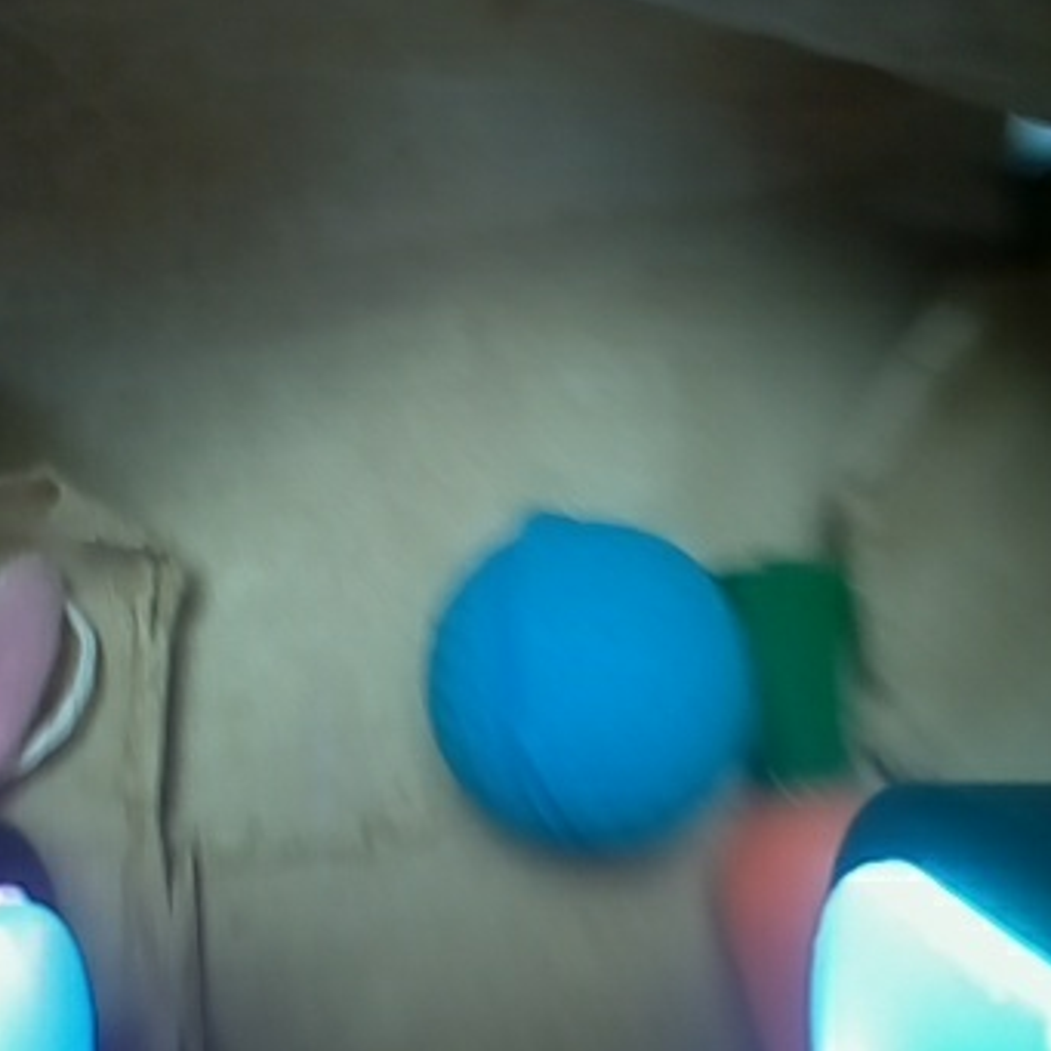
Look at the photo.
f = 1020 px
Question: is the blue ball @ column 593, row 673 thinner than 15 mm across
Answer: no

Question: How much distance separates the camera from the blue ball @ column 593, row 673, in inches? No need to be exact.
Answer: 4

